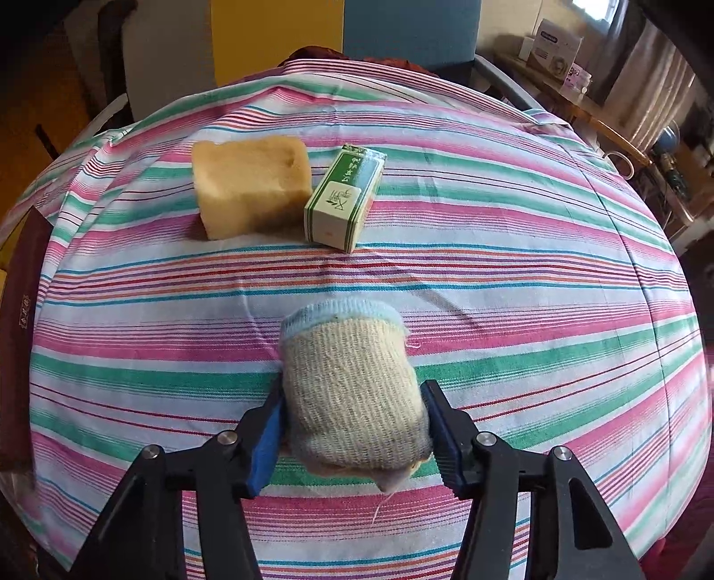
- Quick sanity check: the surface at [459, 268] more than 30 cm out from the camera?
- no
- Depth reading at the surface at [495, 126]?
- about 25.0 cm
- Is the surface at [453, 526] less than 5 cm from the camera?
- no
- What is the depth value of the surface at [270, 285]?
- about 15.2 cm
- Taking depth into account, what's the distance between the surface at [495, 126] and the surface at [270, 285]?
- about 32.5 cm
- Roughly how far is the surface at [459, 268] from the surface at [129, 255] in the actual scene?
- about 23.9 cm
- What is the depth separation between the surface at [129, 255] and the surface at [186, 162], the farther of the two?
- about 3.7 cm
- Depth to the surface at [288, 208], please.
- about 14.8 cm
